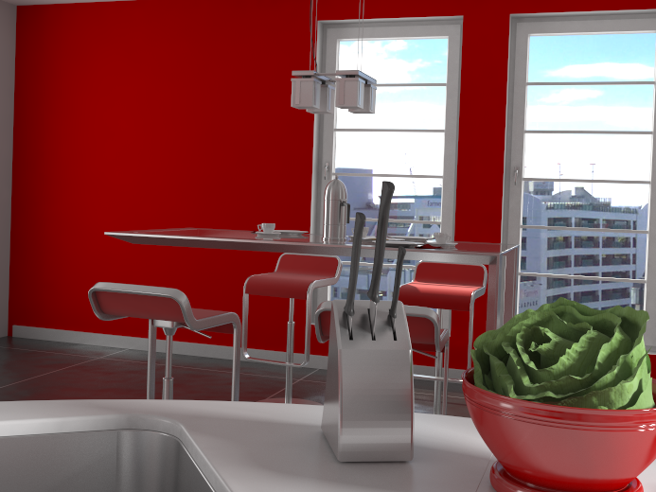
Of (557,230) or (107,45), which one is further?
(107,45)

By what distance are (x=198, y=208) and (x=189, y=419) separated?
198 inches

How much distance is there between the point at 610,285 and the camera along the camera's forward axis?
5349 mm

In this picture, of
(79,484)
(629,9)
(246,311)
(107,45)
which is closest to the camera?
(79,484)

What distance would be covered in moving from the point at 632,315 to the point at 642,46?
4.80 m

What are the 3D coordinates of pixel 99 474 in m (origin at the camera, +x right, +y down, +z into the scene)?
(-0.31, 0.31, 1.15)

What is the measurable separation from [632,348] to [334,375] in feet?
1.12

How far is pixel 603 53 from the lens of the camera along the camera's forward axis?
17.4 ft

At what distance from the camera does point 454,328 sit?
5.54 metres

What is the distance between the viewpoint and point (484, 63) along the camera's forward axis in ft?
17.7

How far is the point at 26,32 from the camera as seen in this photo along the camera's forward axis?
6.47 meters

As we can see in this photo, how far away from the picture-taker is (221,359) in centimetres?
604

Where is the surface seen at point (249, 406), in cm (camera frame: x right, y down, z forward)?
(-11, 23, 123)

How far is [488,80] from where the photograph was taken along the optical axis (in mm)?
5396

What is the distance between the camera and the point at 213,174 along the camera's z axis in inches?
237

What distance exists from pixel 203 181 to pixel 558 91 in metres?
2.53

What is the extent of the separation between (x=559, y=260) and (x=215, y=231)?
244 cm

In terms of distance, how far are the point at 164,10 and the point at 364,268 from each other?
94.2 inches

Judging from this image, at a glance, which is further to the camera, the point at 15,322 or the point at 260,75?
the point at 15,322

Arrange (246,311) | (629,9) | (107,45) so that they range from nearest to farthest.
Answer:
(246,311), (629,9), (107,45)

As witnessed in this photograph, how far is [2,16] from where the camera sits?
250 inches

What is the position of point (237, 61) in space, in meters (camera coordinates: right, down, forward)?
(-0.65, -1.32, 5.93)

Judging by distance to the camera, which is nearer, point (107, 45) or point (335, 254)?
point (335, 254)
